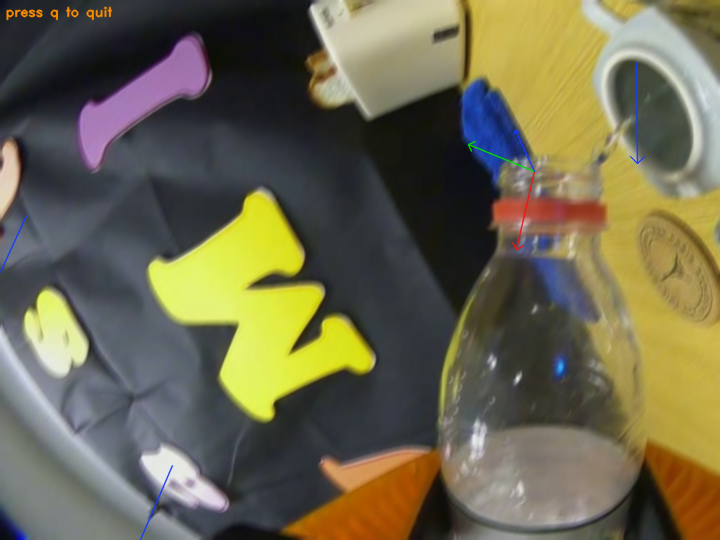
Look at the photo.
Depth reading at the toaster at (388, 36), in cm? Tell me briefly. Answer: Estimated at 36.9 centimetres.
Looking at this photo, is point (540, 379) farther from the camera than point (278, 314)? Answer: No
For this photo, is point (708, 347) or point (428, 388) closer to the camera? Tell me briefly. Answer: Pretty sure it's point (708, 347).
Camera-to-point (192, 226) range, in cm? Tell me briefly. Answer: It's 66.5 centimetres away.
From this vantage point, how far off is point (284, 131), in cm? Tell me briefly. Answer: That's 60.5 centimetres.
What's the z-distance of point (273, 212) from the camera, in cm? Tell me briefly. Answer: Approximately 62.9 centimetres.
